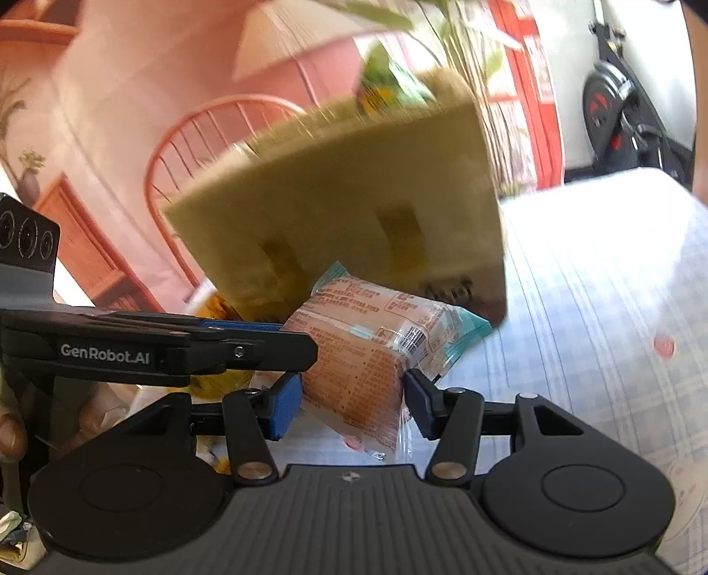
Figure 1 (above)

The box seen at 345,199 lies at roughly 24.2 centimeters from the camera.
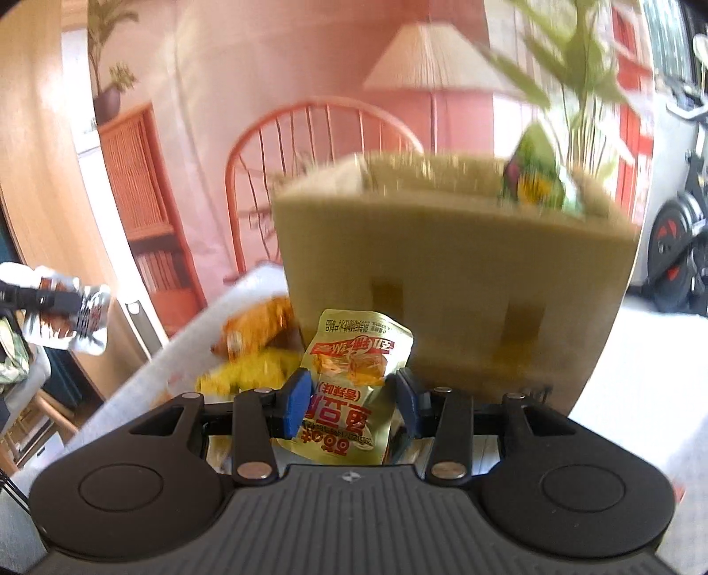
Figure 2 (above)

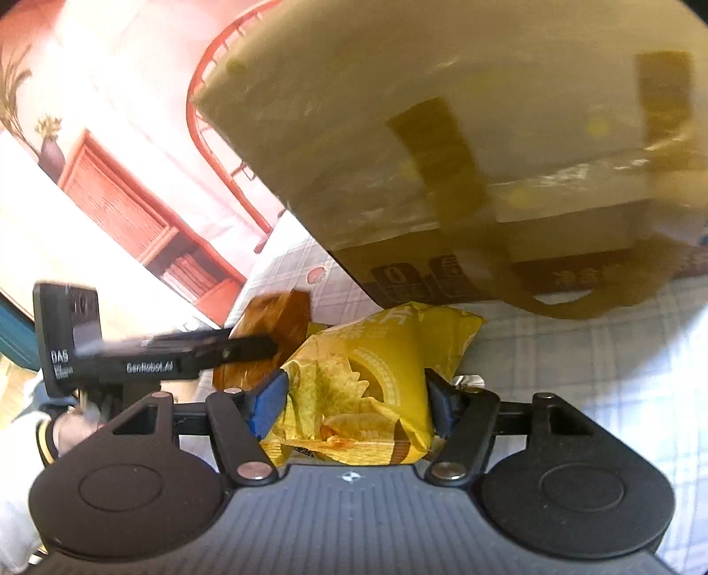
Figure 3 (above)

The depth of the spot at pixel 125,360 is 16.7 centimeters.
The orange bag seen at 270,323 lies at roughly 22.9 centimeters from the camera.
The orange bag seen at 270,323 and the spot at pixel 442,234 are 13.0 centimeters apart.
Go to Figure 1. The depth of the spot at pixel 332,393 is 14.1 centimeters.
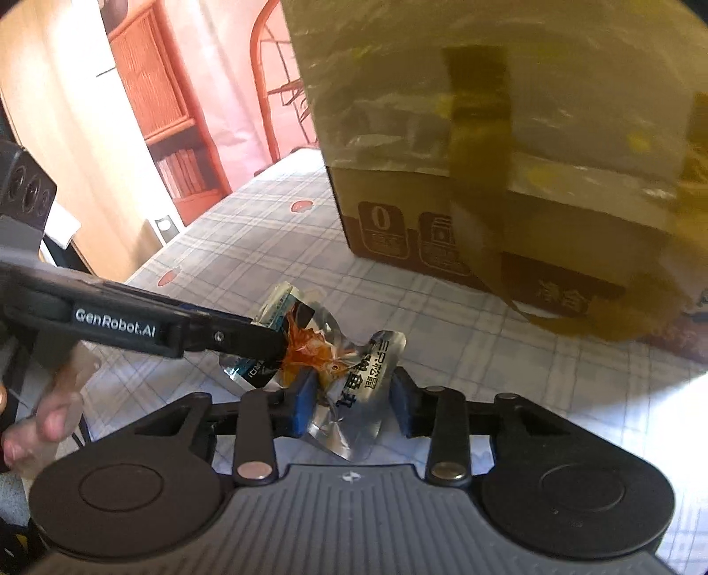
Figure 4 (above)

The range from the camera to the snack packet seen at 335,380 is 15.0 centimeters.
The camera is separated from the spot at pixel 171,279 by 30.3 centimeters.
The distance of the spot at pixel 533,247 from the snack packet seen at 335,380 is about 12.2 centimeters.
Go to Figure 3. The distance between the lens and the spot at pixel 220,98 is 14.0 centimeters.
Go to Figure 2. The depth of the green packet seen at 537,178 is 23.4 centimeters.
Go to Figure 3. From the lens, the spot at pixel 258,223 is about 60.5 centimeters away.
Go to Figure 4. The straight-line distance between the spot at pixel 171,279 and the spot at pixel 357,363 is 24.7 centimeters.
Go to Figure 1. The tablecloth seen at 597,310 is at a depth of 26.2 centimeters.
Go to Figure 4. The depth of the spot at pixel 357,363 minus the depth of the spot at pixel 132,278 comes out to -17.9 centimeters.
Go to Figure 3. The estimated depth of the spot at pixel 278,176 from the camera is 18.1 centimeters.
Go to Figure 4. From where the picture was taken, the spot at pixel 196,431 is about 6.7 centimeters away.
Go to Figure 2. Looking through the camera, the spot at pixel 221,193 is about 62.2 centimeters away.
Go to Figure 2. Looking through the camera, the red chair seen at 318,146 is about 55.0 centimeters away.
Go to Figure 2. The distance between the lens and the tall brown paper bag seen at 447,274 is 23.7 centimeters.
